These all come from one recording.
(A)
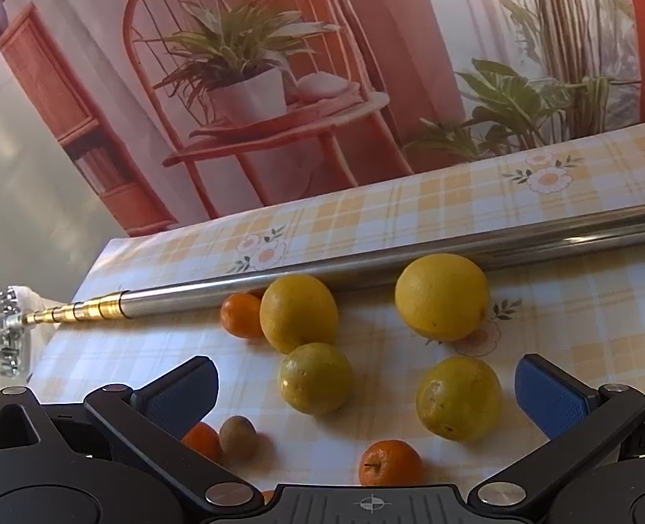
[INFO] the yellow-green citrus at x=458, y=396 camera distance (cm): 22
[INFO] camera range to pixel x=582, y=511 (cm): 5
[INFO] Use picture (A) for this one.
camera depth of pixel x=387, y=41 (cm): 61
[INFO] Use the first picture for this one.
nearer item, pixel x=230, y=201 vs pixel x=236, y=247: pixel x=236, y=247
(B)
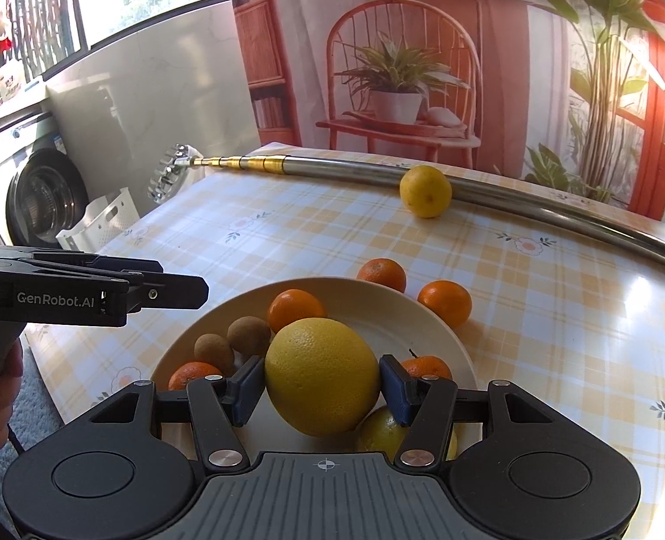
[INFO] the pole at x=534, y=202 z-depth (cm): 31
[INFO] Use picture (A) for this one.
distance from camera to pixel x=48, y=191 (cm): 115
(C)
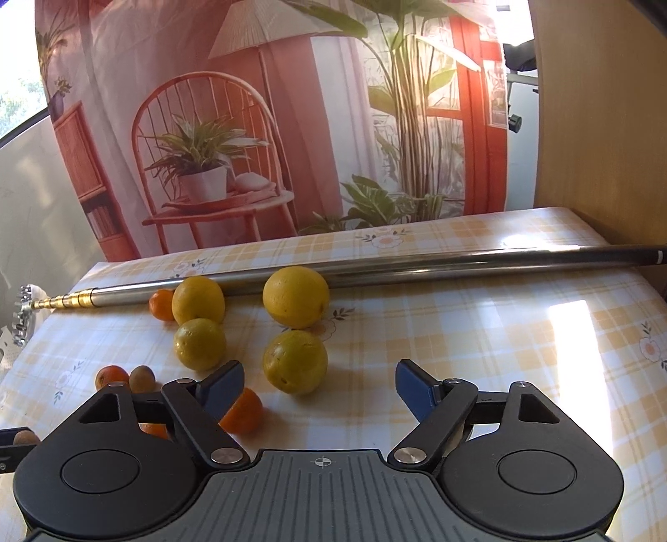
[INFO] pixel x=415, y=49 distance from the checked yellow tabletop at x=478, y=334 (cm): 54
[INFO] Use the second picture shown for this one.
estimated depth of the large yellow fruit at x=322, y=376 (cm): 11
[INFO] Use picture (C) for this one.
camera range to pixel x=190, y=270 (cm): 42
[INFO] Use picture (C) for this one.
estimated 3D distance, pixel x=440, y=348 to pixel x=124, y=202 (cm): 90
